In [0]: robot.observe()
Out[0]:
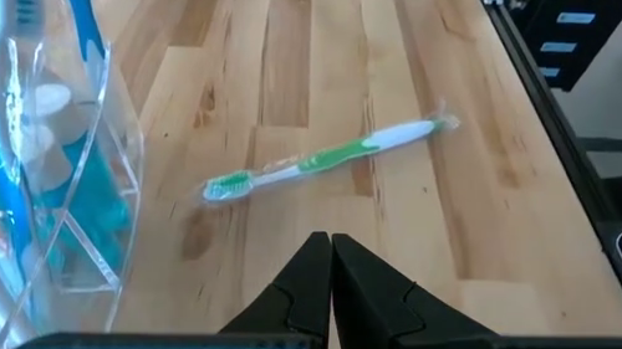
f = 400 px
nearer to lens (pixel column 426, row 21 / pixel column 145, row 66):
pixel column 145, row 66
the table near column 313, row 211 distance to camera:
263 millimeters
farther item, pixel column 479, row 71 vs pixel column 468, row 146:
pixel column 479, row 71
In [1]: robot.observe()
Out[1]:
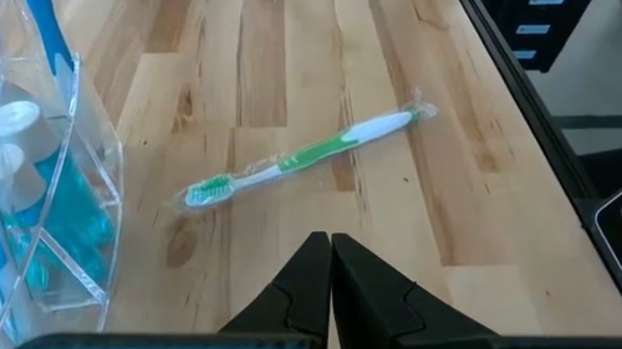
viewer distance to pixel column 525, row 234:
254 millimeters
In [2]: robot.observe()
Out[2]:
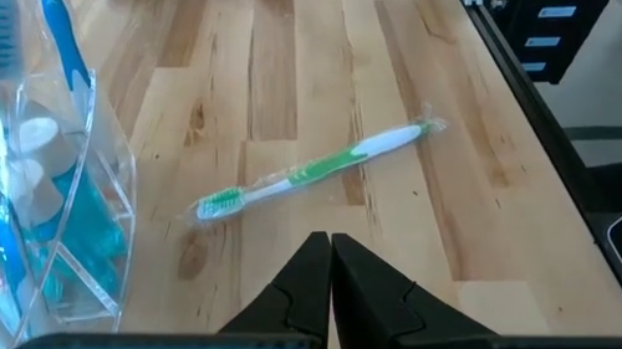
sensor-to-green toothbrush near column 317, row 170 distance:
288 millimeters
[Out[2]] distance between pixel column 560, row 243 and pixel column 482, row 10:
287 millimeters
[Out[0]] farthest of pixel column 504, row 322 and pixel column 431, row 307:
pixel column 504, row 322
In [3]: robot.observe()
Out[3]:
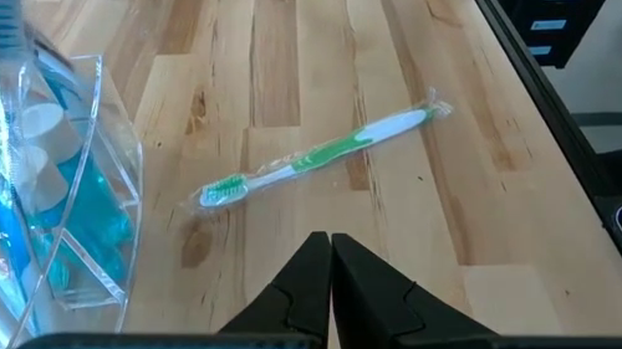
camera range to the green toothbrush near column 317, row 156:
286 millimeters
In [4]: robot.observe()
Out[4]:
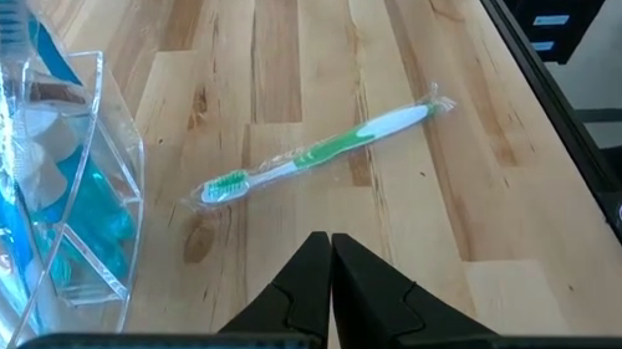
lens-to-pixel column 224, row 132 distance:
307 millimeters
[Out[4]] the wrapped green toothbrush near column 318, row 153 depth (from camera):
285 millimeters
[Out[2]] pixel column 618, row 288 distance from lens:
236 millimeters
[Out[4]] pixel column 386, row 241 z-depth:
246 millimeters
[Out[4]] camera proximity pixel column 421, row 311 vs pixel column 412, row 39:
pixel column 421, row 311
